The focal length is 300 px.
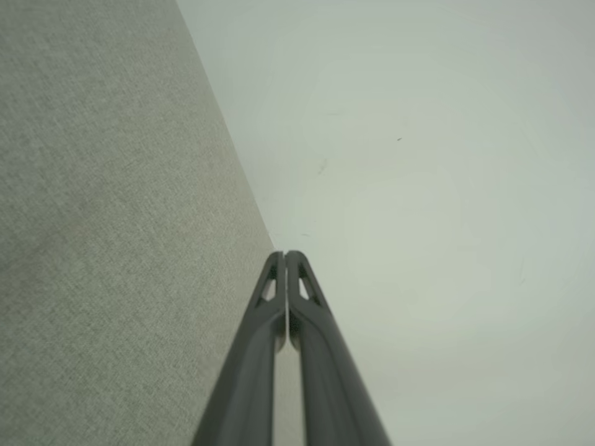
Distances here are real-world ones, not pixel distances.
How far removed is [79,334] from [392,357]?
3.289 feet

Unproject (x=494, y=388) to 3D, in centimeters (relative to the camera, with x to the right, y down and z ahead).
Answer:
(61.1, 51.3, 92.2)

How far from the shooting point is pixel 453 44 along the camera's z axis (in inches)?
22.05

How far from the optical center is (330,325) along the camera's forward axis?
0.073 metres

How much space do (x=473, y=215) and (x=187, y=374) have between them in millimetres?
719

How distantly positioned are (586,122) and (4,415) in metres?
0.879

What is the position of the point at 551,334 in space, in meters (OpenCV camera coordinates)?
(0.740, 0.325, 0.880)

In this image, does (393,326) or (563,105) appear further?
(393,326)

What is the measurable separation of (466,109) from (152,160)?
0.615 metres

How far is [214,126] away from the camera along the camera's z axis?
1.135 ft

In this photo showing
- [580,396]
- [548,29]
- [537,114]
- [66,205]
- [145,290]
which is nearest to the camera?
[66,205]

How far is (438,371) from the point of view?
3.180 feet

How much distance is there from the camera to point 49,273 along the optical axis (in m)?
0.121

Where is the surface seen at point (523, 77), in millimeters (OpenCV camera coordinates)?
(416, -269, 575)

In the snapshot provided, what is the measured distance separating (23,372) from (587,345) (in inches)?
47.46

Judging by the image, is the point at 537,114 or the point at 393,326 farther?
the point at 393,326

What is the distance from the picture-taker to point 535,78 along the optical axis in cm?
57.4

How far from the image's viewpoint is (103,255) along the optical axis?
149 millimetres

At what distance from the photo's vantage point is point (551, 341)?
0.893 m

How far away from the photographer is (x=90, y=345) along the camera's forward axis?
0.131 meters

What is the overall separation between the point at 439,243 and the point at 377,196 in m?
0.207

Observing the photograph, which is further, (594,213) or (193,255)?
(594,213)

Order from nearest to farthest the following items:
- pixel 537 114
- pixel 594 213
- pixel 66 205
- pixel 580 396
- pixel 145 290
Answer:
1. pixel 66 205
2. pixel 145 290
3. pixel 537 114
4. pixel 594 213
5. pixel 580 396
